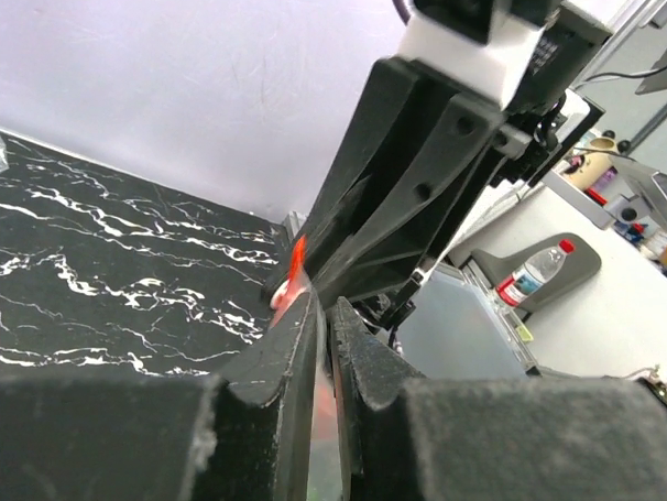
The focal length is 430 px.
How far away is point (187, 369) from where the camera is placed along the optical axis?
44.5 centimetres

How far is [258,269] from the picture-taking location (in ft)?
2.10

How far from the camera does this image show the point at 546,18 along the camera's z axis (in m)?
0.18

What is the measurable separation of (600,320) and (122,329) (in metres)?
2.37

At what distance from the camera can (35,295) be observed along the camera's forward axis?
1.350ft

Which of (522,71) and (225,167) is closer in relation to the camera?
(522,71)

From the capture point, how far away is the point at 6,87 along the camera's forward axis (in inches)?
22.60

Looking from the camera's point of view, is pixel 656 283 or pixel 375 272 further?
pixel 656 283

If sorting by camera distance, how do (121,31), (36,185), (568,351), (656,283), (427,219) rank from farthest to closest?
(568,351) → (656,283) → (121,31) → (36,185) → (427,219)

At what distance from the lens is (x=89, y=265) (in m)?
0.47

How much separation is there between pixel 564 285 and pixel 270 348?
2553 mm

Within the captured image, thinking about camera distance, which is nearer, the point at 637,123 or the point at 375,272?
the point at 375,272

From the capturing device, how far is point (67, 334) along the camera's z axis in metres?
0.40

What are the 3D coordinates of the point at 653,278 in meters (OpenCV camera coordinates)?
(1.535, 0.132, 2.065)

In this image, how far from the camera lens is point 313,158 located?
746 millimetres

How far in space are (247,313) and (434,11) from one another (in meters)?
0.44

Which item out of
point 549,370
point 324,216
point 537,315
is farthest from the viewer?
point 537,315

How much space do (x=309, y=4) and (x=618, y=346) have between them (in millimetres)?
2202

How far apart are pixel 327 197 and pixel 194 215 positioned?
0.50 m

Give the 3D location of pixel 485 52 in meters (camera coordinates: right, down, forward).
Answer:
(0.067, -0.088, 0.190)

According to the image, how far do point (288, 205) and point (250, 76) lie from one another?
9.59 inches

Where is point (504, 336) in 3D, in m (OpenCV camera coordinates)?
(0.374, 0.188, 0.945)

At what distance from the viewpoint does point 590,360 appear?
2.16m
